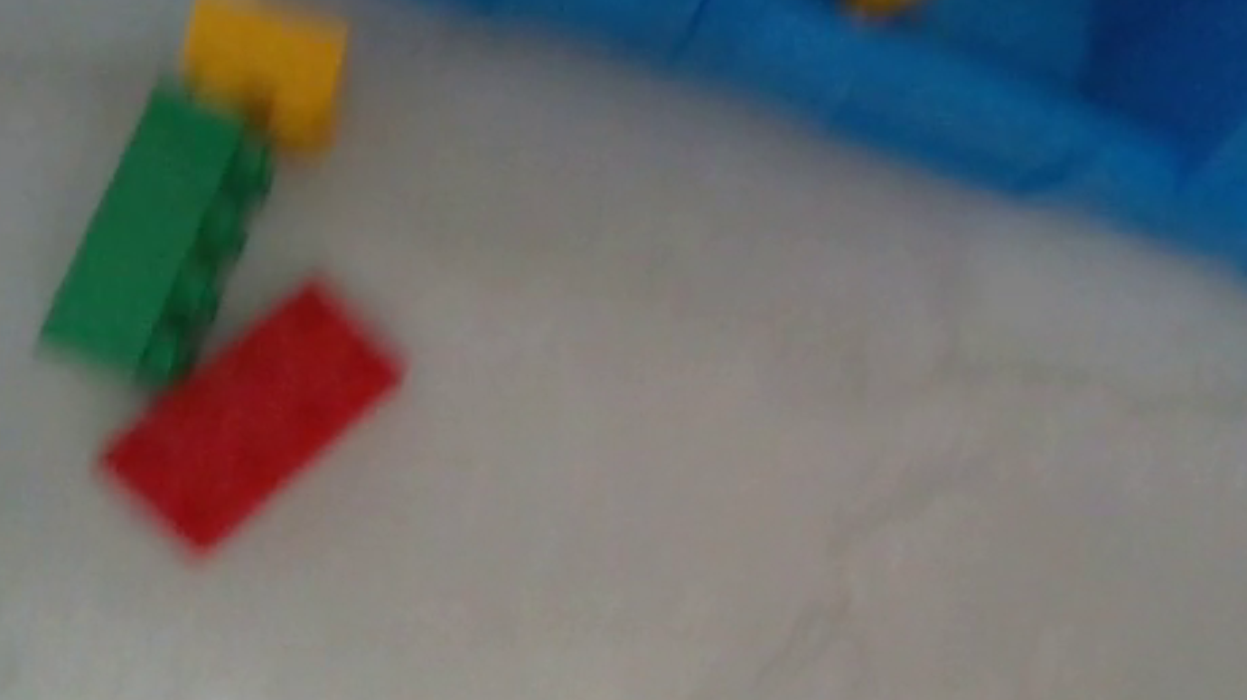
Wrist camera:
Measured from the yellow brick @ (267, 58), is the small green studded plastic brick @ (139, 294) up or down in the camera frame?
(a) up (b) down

b

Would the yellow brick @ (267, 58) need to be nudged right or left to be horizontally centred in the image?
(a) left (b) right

b

